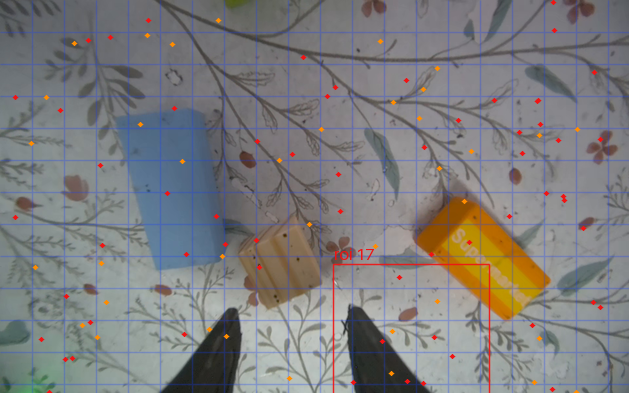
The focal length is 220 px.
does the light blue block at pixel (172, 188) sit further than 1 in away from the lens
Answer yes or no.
Yes.
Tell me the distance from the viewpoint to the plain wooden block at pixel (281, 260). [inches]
Approx. 3.8 in.
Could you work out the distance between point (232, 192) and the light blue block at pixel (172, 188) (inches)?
Approx. 1.0 in.
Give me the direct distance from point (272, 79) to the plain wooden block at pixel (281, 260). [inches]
Approx. 2.9 in.
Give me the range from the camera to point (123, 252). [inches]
Approx. 4.3 in.
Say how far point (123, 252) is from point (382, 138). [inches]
Approx. 5.3 in.
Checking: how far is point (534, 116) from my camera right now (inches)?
Approx. 4.0 in.
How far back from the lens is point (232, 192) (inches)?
Approx. 4.1 in.
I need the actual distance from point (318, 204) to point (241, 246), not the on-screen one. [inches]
Approx. 1.6 in.
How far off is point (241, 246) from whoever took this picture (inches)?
Approx. 4.1 in.
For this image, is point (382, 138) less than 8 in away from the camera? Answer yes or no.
Yes.
